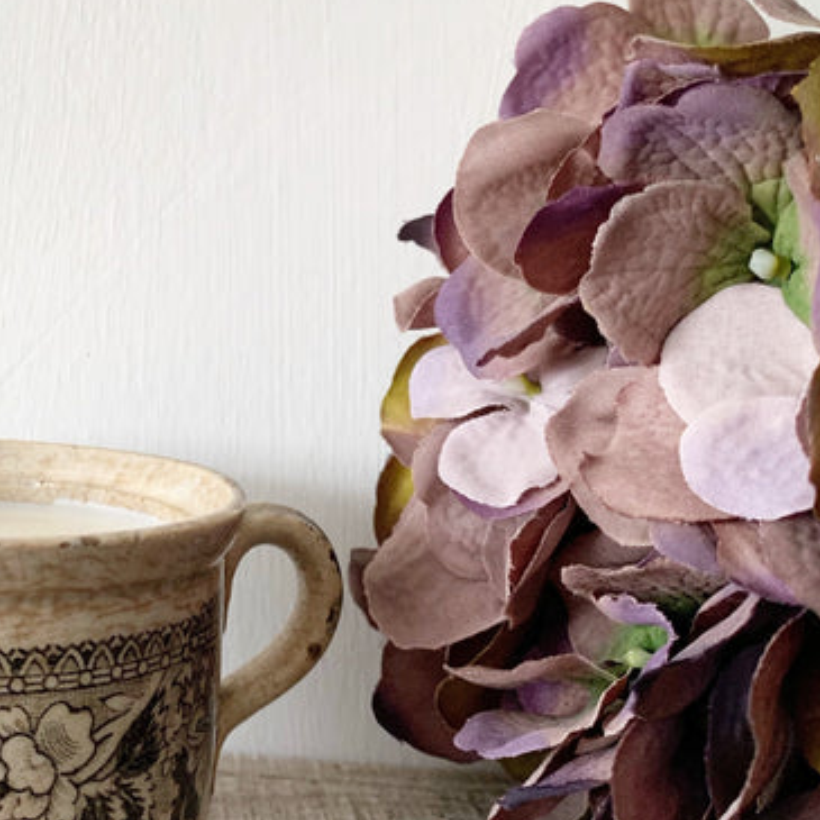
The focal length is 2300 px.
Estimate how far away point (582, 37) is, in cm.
32.5
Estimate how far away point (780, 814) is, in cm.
29.1
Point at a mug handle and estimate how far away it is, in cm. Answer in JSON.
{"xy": [299, 621], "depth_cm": 34.9}
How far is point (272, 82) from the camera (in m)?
0.38
